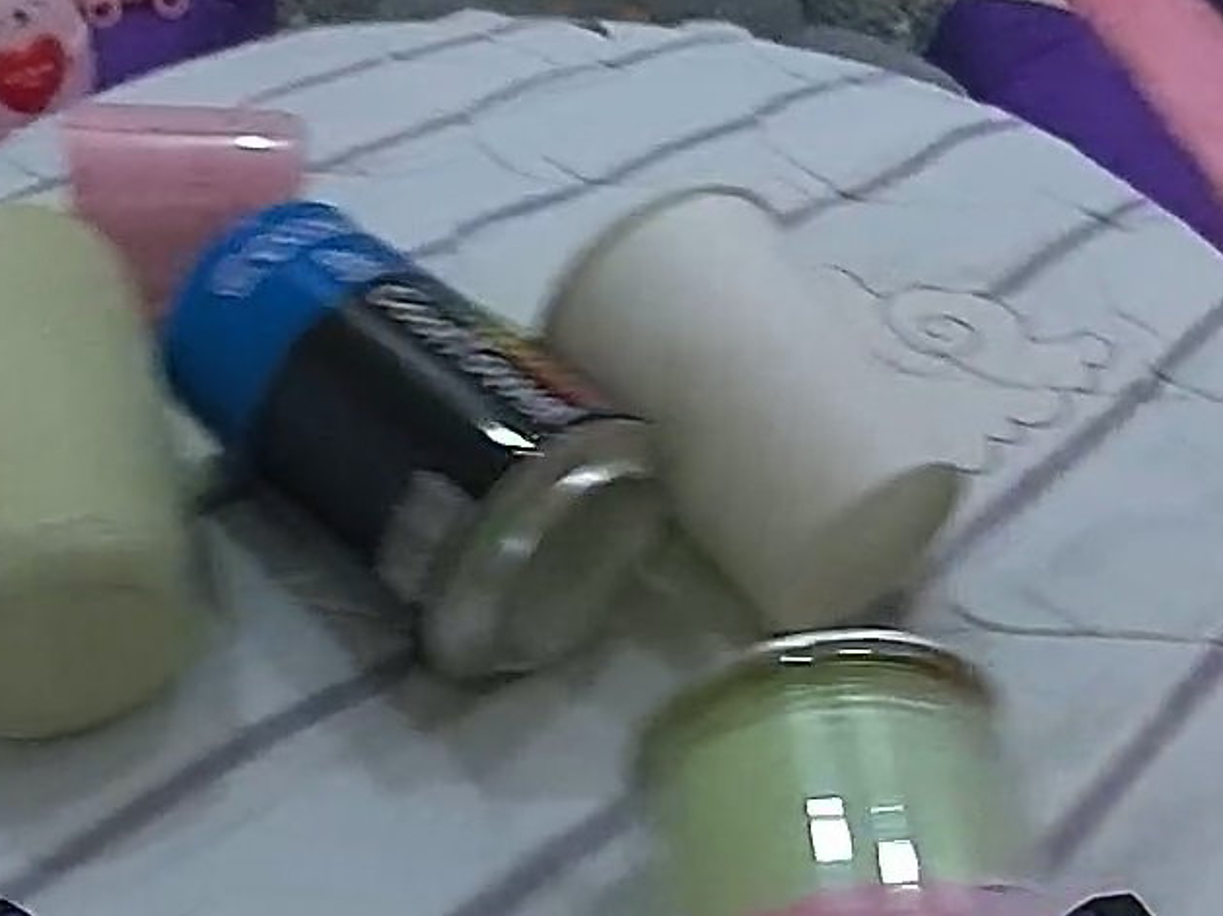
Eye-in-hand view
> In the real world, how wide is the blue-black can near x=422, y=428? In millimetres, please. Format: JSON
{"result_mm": 55}
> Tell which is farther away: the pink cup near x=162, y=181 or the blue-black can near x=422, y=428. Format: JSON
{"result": "pink cup"}
